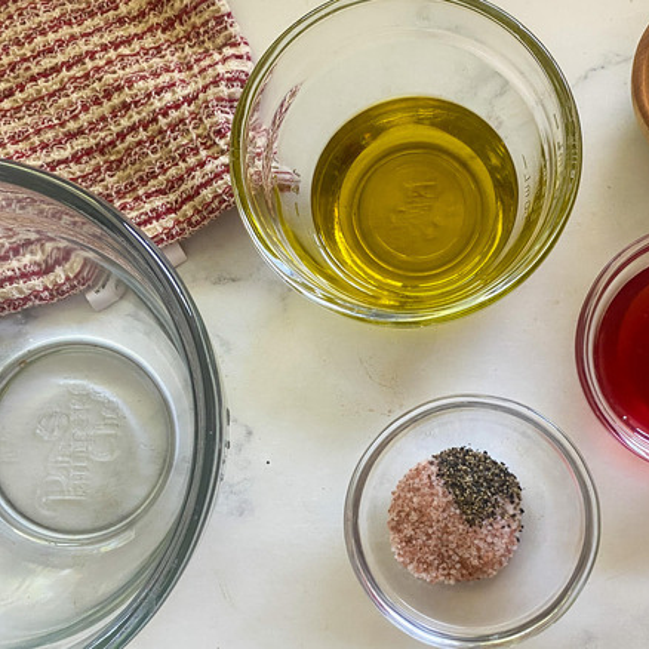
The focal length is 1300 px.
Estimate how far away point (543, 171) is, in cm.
39.5
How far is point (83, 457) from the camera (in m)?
0.394
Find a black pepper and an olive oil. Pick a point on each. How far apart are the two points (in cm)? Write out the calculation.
Black pepper: at (477, 483), depth ≈ 39.9 cm
Olive oil: at (414, 199), depth ≈ 40.7 cm
Offset across the image ≈ 9.0 cm
Depth offset = 40.7 − 39.9 = 0.8 cm
Total distance = √(offset across the image² + depth offset²) = √(9.0² + 0.8²) = 9.0 cm
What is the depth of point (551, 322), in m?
0.411
